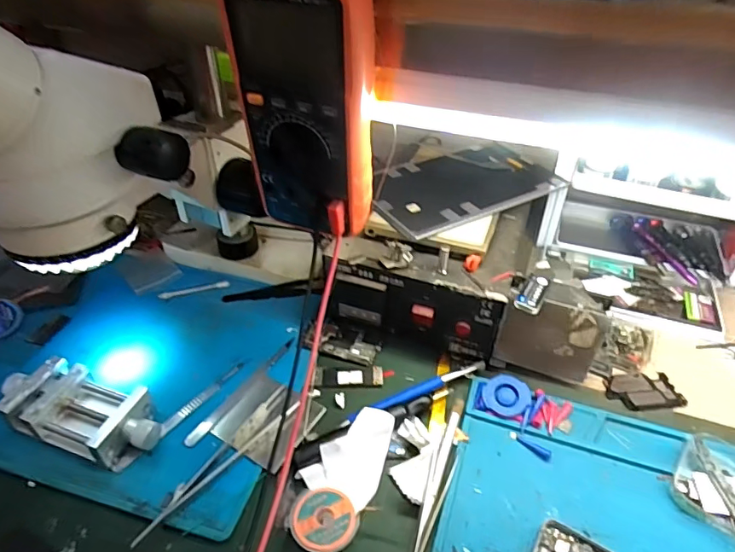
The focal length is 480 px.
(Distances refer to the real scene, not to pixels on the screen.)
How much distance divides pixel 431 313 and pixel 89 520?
0.977 feet

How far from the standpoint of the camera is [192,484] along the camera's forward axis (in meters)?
0.35

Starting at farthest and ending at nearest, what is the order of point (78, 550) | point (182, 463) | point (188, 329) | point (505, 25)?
point (188, 329) > point (182, 463) > point (78, 550) > point (505, 25)

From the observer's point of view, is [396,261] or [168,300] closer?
[396,261]

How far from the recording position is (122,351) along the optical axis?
1.528 feet

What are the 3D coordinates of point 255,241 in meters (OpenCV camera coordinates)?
(-0.129, -0.041, 0.555)

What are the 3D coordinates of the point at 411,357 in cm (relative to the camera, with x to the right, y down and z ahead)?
(4.2, 7.6, 45.6)

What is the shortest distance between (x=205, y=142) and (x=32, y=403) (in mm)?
248

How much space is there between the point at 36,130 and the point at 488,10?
0.26 m

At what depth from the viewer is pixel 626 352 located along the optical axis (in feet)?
1.50

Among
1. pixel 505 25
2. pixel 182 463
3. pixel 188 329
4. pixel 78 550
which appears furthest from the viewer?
pixel 188 329

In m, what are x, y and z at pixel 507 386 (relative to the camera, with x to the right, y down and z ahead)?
(0.119, 0.094, 0.411)

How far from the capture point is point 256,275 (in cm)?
52.9

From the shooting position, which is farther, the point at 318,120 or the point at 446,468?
the point at 446,468

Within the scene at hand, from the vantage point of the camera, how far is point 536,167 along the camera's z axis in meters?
0.53

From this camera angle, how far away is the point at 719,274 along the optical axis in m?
0.53

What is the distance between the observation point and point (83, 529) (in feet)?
1.11

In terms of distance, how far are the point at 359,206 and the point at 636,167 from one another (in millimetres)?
342

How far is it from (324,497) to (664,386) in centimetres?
31.1

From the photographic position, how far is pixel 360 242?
44.9 cm

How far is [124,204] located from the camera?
0.34 metres

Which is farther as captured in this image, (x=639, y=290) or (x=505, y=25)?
(x=639, y=290)

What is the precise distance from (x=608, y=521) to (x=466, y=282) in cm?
19.7
